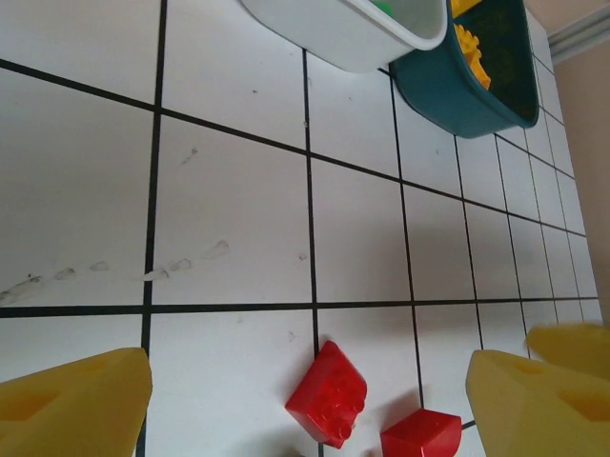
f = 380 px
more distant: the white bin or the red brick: The white bin.
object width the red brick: 3.6 cm.
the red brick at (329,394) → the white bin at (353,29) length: 21.8 cm.
